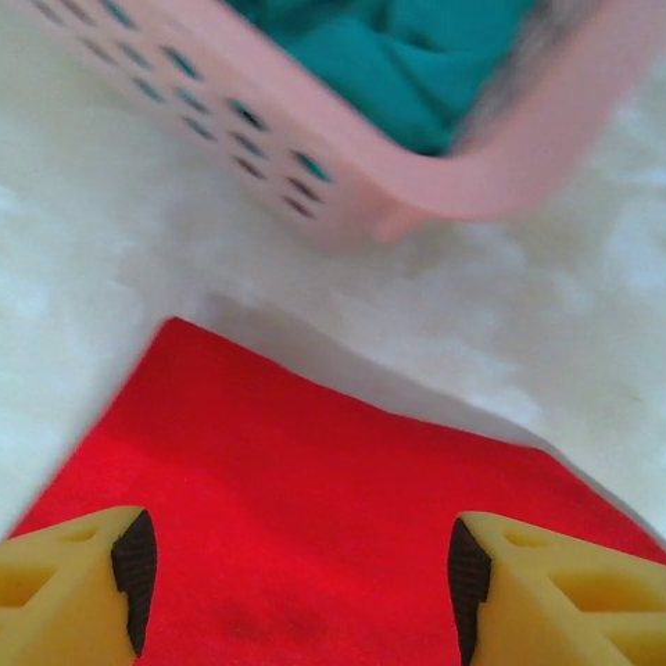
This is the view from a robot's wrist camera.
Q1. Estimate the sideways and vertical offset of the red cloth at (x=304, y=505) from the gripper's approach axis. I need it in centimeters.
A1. right: 0.1, down: 3.4

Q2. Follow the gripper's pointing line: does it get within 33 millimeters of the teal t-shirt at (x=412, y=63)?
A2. No

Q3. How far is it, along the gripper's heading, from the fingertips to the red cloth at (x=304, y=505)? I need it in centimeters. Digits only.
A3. 4.4

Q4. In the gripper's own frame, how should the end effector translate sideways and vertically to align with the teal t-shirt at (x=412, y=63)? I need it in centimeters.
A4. right: 2.0, up: 7.3

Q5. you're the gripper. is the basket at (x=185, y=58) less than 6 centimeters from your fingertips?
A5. No

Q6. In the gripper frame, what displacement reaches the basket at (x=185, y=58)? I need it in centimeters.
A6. left: 2.0, up: 7.4, forward: 3.5

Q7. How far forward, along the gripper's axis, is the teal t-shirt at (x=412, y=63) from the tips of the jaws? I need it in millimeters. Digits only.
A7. 42

